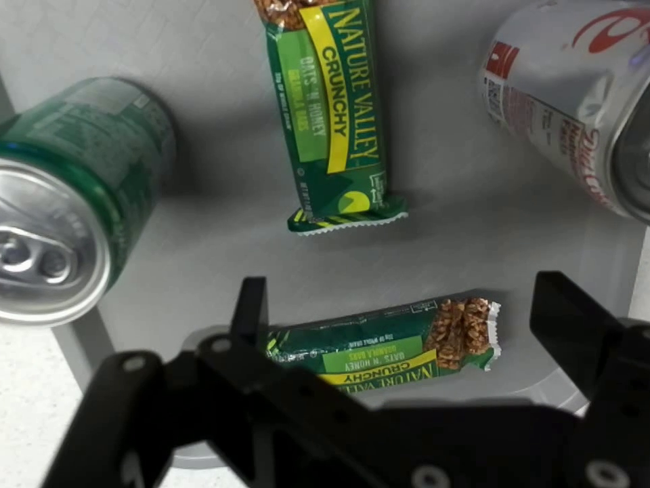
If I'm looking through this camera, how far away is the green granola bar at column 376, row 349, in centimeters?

Approximately 26.1 cm.

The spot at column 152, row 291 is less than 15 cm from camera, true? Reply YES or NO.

NO.

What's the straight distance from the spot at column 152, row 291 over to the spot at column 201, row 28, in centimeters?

Approximately 13.8 cm.

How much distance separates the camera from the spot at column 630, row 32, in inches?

Approximately 5.3 in.

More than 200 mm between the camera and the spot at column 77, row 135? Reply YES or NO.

NO.

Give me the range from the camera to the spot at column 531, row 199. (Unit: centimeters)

Approximately 25.2 cm.

